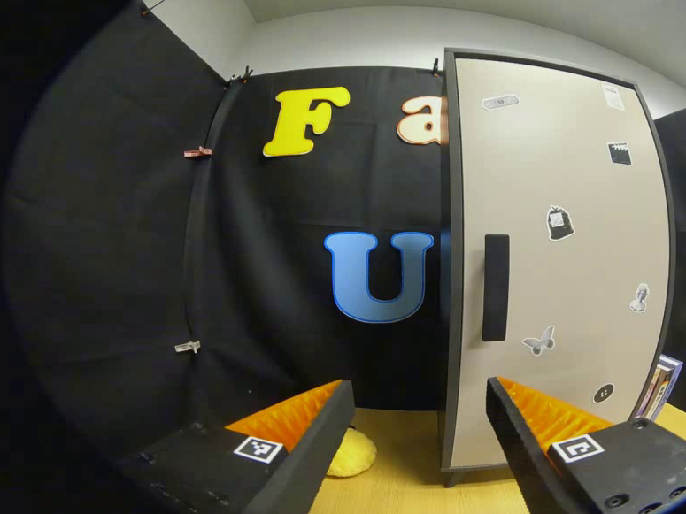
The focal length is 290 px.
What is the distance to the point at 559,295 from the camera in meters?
0.297

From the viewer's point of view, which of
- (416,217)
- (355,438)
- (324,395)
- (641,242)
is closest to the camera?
(324,395)

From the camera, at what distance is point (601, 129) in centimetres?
25.8

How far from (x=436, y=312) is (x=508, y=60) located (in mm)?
814

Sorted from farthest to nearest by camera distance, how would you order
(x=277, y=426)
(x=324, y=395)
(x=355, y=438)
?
(x=355, y=438)
(x=324, y=395)
(x=277, y=426)

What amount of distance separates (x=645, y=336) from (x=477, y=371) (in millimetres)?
314

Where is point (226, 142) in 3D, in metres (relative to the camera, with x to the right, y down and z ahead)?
(-0.474, -0.472, 0.943)

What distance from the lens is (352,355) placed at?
0.909m

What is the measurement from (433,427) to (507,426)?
2.729ft

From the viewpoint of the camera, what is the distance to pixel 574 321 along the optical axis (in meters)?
0.290

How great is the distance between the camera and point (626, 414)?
247 millimetres

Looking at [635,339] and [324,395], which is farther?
[635,339]

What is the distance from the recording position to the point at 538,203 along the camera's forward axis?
30.5 cm

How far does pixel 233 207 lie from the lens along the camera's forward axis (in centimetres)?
92.9

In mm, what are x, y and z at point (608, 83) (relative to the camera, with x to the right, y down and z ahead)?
(432, -361, 235)

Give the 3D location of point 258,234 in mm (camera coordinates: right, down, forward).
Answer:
(-292, -82, 944)

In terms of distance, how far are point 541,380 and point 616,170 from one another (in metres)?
0.391

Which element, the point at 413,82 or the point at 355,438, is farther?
the point at 413,82

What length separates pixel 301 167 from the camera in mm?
942

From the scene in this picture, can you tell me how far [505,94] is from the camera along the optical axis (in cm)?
31.5

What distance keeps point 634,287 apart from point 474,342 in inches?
11.04

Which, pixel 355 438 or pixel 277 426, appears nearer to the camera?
pixel 277 426

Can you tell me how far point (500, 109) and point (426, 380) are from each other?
92.5 cm
